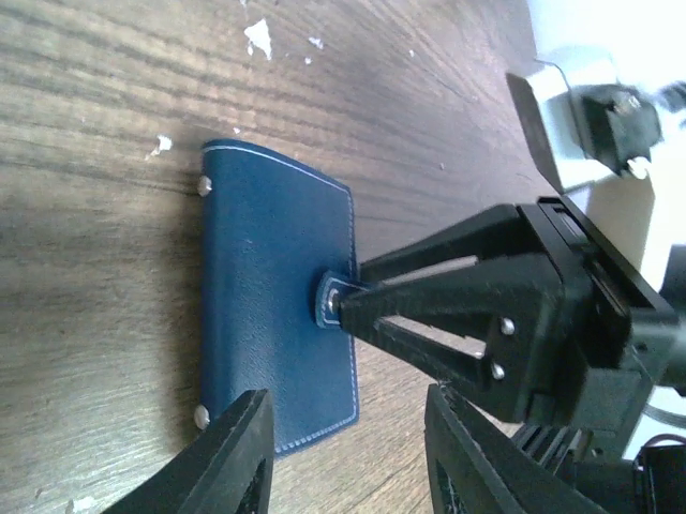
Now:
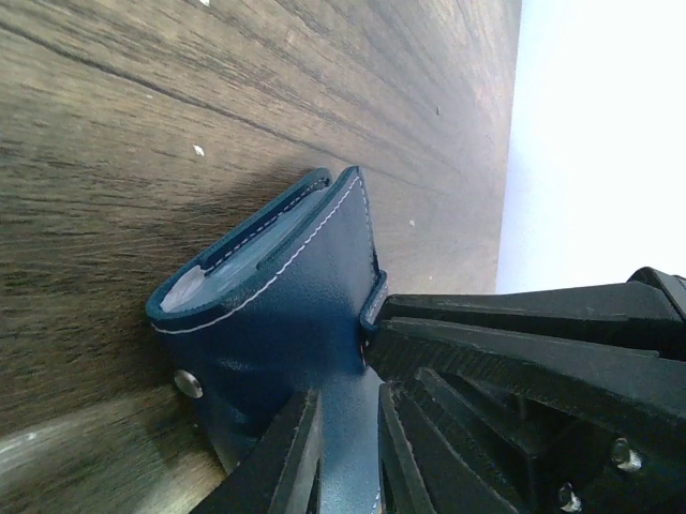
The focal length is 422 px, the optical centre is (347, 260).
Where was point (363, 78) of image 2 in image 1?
[357, 162]
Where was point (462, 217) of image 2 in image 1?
hidden
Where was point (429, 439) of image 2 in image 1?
on the gripper
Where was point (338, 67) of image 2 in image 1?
[334, 161]
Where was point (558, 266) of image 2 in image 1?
hidden
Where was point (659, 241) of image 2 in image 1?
out of view
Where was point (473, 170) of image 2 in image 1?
hidden
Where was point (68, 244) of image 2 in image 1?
[195, 271]
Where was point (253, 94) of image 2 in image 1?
hidden
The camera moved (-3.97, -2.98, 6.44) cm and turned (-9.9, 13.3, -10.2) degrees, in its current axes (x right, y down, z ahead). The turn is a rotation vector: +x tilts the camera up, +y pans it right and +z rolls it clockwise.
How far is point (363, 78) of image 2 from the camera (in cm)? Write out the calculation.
Match in image 1: (357, 162)
Lens distortion: small
With the camera's turn undone = (357, 162) rotated by (9.9, -13.3, 10.2) degrees = (281, 73)
Parallax in x = 281 − 363 = -82 px
Pixels from centre = 281 − 347 = -66 px
Depth = (focal length × move right − pixels from centre × move ahead) / parallax = (422 × (-3.97) − (-66) × 6.44) / (-82) = (-1675.34 − (-425.04)) / (-82) = -1250.3 / (-82) = 15.2 cm
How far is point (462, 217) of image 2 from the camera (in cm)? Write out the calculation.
Match in image 1: hidden, so can't triangulate
Estimated depth ≈ 35.1 cm
